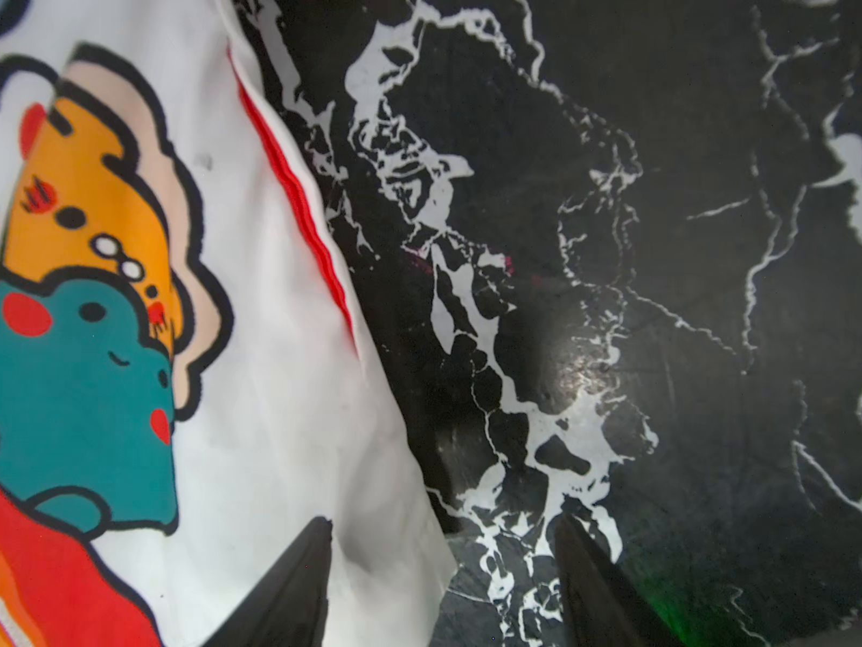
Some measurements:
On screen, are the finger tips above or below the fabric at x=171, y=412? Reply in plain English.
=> The finger tips appear below the fabric at x=171, y=412 in the picture.
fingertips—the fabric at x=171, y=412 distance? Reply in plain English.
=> From the end effector fingertips to the fabric at x=171, y=412 it is 79 millimeters.
